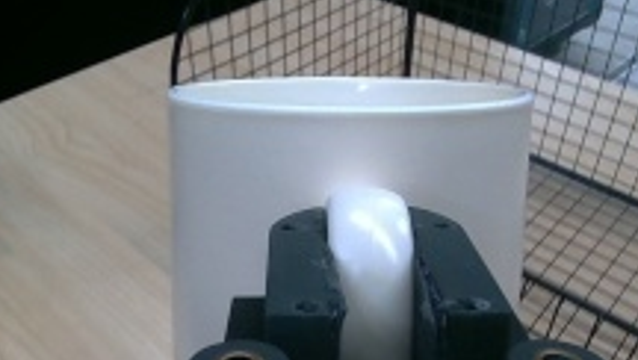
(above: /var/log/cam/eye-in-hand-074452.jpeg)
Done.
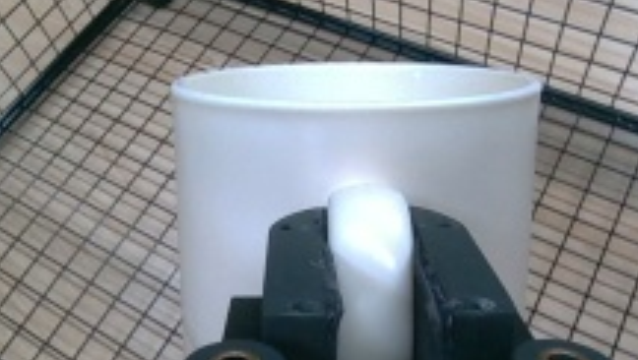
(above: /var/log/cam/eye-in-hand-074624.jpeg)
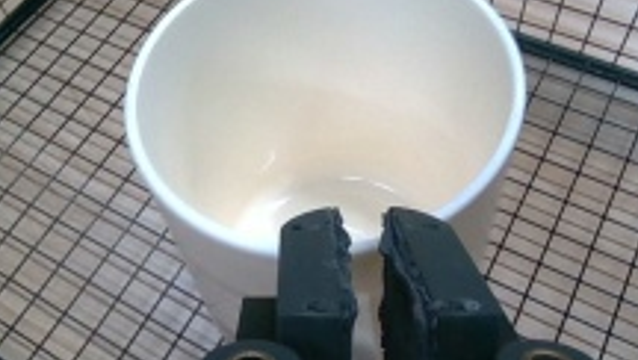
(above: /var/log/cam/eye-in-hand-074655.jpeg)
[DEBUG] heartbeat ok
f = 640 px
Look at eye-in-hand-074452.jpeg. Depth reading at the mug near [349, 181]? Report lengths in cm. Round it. Depth: 10 centimetres.
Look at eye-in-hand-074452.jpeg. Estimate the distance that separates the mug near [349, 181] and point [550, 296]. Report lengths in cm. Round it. I'd say 28 centimetres.
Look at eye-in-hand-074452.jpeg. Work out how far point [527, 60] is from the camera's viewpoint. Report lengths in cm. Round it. Maybe 56 centimetres.
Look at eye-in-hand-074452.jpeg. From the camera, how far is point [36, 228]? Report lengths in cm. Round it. It's roughly 39 centimetres from the lens.
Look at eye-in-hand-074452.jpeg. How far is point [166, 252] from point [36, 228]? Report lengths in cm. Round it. Around 9 centimetres.
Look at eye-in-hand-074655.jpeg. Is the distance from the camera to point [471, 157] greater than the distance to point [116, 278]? Nope.
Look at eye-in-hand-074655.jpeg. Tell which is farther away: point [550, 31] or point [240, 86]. Point [550, 31] is further.
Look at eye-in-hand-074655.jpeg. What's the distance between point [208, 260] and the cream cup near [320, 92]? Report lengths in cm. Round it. My estimate is 8 centimetres.
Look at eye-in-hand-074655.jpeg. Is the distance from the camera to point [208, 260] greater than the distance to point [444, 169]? Nope.
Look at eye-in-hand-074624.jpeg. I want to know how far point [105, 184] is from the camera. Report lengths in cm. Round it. Somewhere near 26 centimetres.
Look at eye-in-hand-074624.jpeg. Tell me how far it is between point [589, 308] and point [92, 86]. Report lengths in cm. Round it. They're about 23 centimetres apart.
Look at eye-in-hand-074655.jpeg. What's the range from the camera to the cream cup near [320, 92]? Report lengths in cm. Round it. The depth is 18 centimetres.
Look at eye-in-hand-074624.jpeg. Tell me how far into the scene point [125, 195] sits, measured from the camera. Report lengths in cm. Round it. Close to 26 centimetres.
